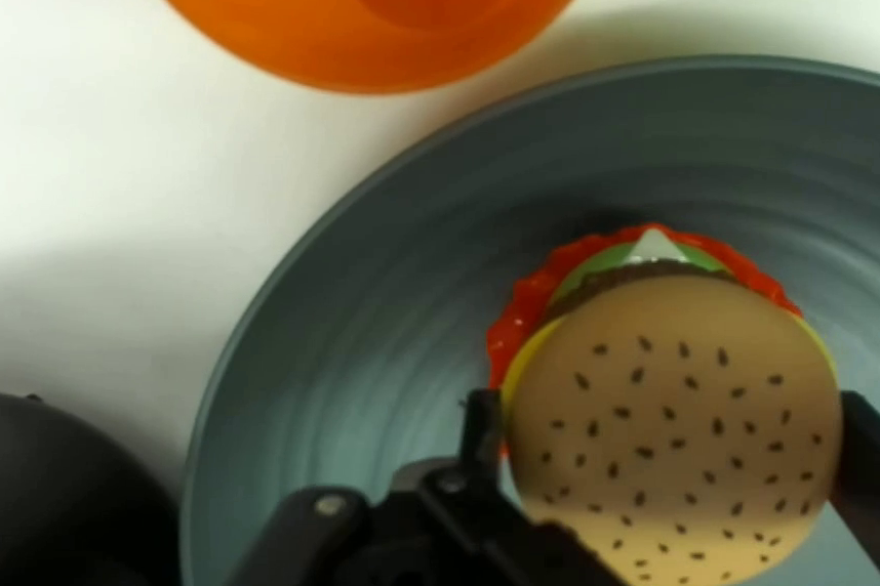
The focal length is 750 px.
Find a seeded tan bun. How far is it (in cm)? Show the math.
Pixel: (673, 433)
Opposite edges: (539, 330), (813, 521)
Size in the image = sqrt((813 - 539)^2 + (521 - 330)^2) = 334 px
Real size: about 6.4 cm
Distance from the camera = focal length * real size / size in the image = 750 * 6.4 / 334 = 14.4 cm
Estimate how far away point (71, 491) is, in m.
0.178
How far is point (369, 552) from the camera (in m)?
0.112
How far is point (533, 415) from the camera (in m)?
0.144
